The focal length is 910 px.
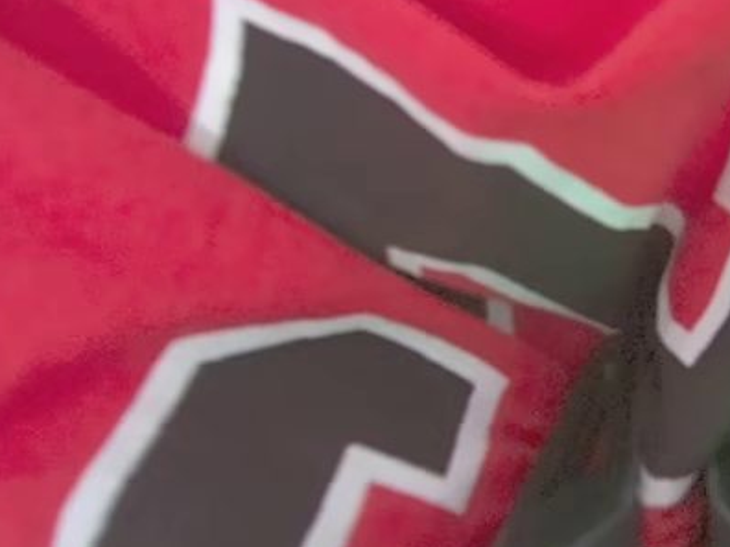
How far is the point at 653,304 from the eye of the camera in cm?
7.9

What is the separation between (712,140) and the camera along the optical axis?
0.073 m

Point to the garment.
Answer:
(37, 2)

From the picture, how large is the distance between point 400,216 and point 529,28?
2.1 cm

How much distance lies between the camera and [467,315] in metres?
0.089

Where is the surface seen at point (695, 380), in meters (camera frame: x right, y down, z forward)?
(0.027, 0.009, 0.074)

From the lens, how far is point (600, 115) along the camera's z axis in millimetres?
73

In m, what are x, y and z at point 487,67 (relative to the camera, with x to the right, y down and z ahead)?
(0.010, -0.017, 0.077)

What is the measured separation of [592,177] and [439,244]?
16 millimetres

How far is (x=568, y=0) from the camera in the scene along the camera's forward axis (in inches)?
3.10

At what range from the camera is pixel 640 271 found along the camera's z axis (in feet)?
0.258

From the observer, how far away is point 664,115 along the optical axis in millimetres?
72

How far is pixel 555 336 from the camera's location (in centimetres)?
8.6
